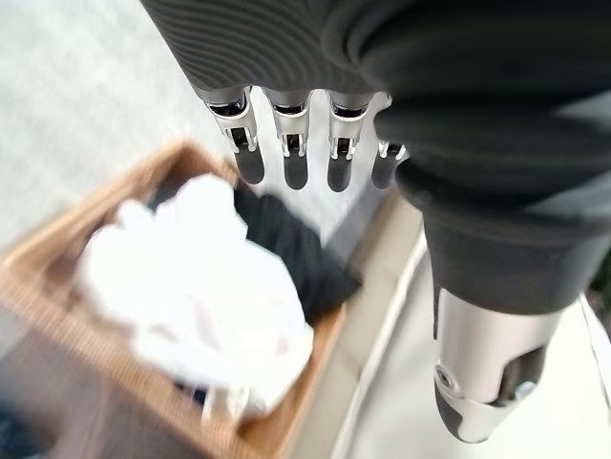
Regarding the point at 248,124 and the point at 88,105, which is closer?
the point at 248,124

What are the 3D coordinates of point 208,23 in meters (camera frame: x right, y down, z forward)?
(-0.023, -0.049, 0.065)

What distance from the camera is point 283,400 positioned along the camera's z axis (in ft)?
1.396

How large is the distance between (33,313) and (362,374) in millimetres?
421

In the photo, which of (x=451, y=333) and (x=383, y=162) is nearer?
(x=451, y=333)

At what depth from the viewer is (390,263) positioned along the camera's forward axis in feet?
2.063

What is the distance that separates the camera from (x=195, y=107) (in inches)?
28.73

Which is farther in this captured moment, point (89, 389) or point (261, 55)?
point (89, 389)

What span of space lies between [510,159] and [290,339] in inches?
17.00

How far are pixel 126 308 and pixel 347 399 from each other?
328 mm

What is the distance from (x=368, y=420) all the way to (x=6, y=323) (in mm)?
536

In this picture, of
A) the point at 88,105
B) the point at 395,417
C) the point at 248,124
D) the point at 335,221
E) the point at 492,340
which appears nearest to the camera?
the point at 492,340

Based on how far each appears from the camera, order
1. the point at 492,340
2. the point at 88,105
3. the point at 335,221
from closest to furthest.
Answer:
the point at 492,340 < the point at 88,105 < the point at 335,221

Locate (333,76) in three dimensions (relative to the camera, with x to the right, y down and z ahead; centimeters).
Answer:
(0.5, -4.4, 7.7)

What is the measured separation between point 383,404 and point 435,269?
42.5cm

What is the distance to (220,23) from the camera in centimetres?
6.4

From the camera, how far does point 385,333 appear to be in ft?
1.733

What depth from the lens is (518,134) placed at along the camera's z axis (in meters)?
0.043

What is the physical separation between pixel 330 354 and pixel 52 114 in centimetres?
65.6

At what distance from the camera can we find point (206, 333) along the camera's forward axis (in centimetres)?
39.2

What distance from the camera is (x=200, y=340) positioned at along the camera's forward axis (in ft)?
1.264

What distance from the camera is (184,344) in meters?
0.376

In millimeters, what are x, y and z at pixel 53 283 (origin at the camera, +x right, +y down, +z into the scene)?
(-325, 45, 375)
